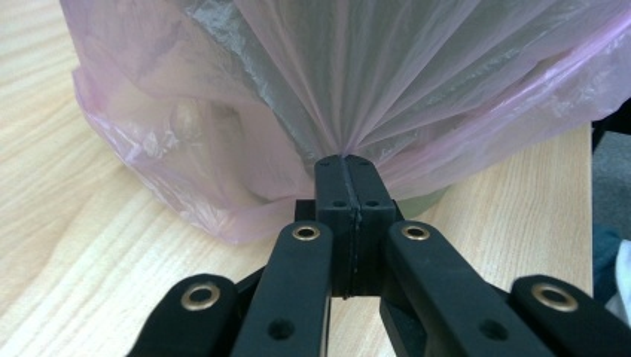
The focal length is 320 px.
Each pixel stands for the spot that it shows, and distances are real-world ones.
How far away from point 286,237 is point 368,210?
0.023 meters

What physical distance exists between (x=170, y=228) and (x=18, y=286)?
0.069 meters

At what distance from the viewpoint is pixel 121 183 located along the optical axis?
0.633 ft

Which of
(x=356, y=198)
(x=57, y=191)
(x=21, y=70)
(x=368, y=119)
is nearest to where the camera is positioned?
(x=356, y=198)

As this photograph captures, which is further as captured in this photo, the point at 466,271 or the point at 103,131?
the point at 103,131

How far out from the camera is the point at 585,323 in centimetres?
5.2

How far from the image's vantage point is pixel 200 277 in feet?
0.210

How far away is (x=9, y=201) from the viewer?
0.180 m

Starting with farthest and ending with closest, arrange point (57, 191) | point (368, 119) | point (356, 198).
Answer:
point (57, 191) > point (368, 119) > point (356, 198)

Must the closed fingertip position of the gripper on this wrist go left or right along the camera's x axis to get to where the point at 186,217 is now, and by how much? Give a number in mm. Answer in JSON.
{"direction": "left", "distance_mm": 80}

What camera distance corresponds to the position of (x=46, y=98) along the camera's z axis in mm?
243

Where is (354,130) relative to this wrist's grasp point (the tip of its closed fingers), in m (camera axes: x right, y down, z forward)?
(0.004, -0.025, 0.001)

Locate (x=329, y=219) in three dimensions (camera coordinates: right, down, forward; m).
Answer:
(0.004, 0.010, 0.083)

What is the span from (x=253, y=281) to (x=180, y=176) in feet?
0.426

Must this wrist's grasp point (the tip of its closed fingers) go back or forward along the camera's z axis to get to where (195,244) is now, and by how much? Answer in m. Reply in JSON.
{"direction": "forward", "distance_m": 0.056}

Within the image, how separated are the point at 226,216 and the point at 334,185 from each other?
3.86 inches

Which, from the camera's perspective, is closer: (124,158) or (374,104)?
(374,104)

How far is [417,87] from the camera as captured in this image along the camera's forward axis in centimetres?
10.2

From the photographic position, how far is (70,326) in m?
0.140

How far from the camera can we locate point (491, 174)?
214 mm

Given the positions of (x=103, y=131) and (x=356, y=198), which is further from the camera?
(x=103, y=131)

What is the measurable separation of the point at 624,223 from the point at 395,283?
130.7 cm

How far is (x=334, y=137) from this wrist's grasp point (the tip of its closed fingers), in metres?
0.023

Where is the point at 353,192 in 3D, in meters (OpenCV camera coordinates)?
(0.011, 0.004, 0.092)

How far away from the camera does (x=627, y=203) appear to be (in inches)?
41.03

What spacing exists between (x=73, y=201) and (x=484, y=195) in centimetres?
24.5

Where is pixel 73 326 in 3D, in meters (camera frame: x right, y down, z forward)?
(-0.106, 0.065, 0.140)
